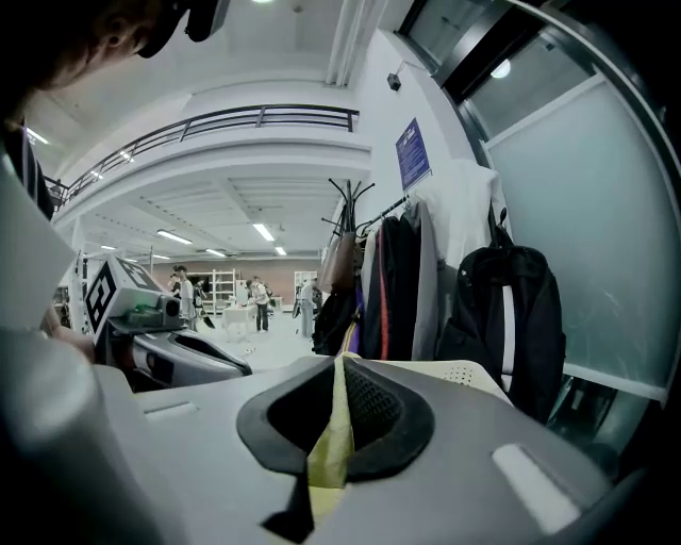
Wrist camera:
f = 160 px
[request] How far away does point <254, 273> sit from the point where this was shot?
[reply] around 486.7 centimetres
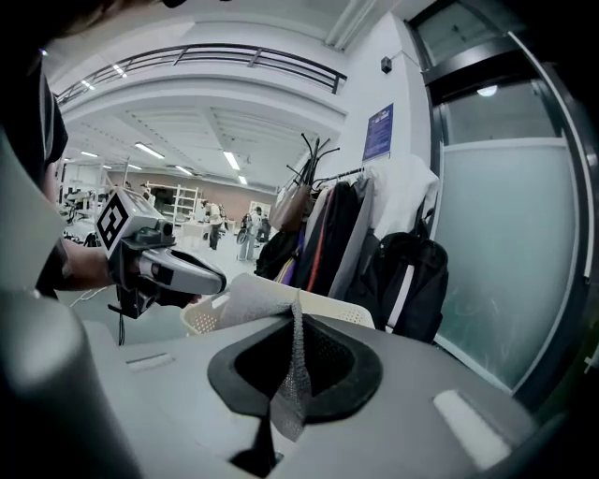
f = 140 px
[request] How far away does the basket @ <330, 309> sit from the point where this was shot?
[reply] around 36.2 centimetres
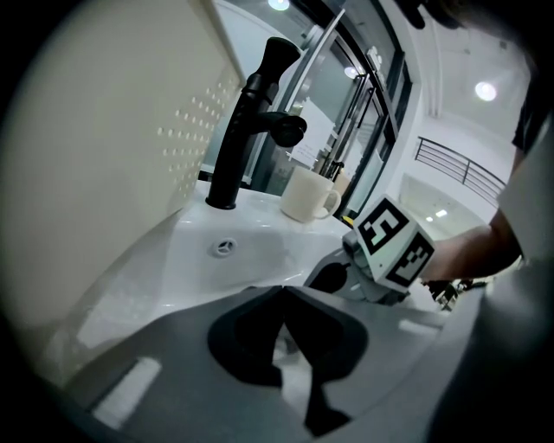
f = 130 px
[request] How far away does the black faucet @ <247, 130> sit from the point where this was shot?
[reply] around 13.3 centimetres
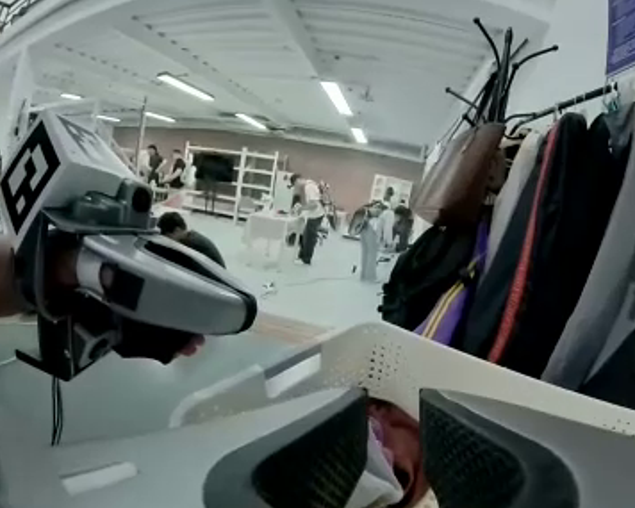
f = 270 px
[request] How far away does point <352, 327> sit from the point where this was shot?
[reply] around 31.6 centimetres
